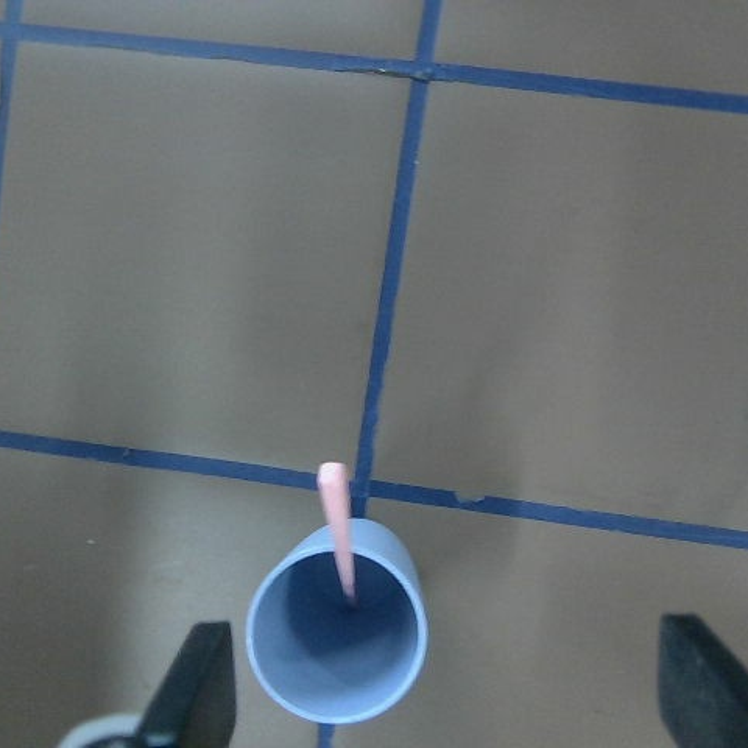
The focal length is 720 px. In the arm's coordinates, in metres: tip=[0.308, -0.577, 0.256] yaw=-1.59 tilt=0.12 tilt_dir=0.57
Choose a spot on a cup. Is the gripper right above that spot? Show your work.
Cup: at (334, 661)
Spot straight below the gripper: (441, 477)
Gap right in the image ≈ -0.056 m
Gap up in the image ≈ -0.088 m
Image right, in the arm's axes = (cos(yaw), sin(yaw)) = (cos(-1.59), sin(-1.59)) = (-0.019, -1.000)
Image up, in the arm's axes = (-sin(yaw), cos(yaw)) = (1.000, -0.019)
Move = gap right * image right + gap up * image up = -0.056 * (-0.019, -1.000) + (-0.088) * (1.000, -0.019) = (-0.087, 0.058) m
Goal = tip + move = (0.308, -0.577) + (-0.087, 0.058) = (0.221, -0.519) m
Distance to move = sqrt((-0.087)^2 + 0.058^2) = 0.105 m
Lined up (within 0.02 m)? 0.105 >= 0.02, so no
